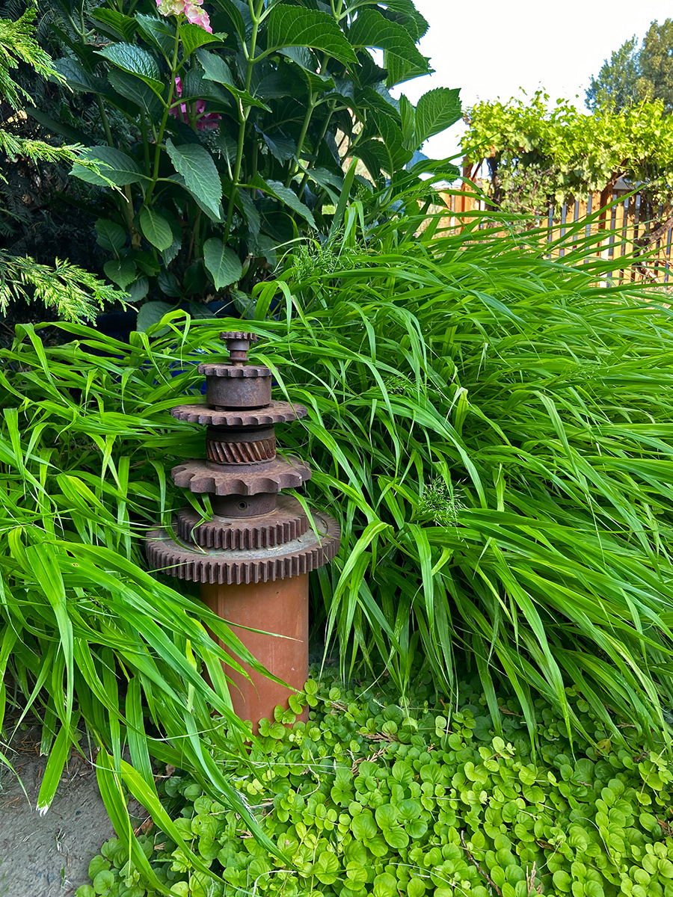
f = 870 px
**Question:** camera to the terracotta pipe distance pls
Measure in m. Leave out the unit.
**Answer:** 1.25

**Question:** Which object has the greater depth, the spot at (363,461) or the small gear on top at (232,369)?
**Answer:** spot at (363,461)

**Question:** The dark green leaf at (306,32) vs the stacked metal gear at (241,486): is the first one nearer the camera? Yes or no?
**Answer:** no

